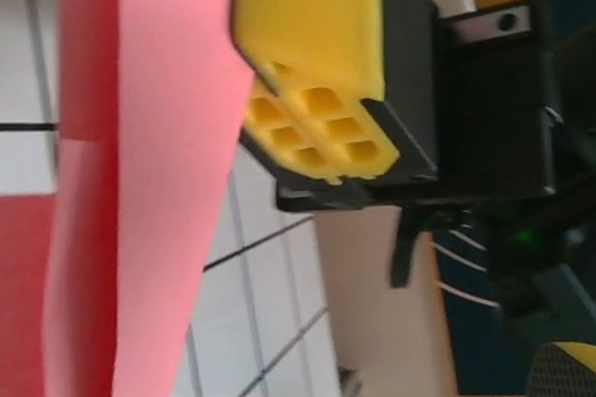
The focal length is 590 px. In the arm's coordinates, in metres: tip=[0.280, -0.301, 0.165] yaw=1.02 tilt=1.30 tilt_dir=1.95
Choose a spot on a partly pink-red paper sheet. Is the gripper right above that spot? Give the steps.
Partly pink-red paper sheet: pixel (129, 224)
Going straight down, the gripper lands at: (60, 374)
Gap right in the picture ≈ 0.002 m
Gap up in the picture ≈ 0.028 m
Picture right, in the arm's axes = (cos(yaw), sin(yaw)) = (cos(1.02), sin(1.02)) = (0.523, 0.852)
Picture up, in the arm's axes = (-sin(yaw), cos(yaw)) = (-0.852, 0.523)
Move = gap right × picture right + gap up × picture up = 0.002 × (0.523, 0.852) + 0.028 × (-0.852, 0.523) = (-0.023, 0.016) m
Target = tip + move = (0.280, -0.301) + (-0.023, 0.016) = (0.257, -0.285) m
Length of the move = √((-0.023)² + 0.016²) = 0.028 m
Lined up (within 0.02 m)? 0.028 ≥ 0.02, so no
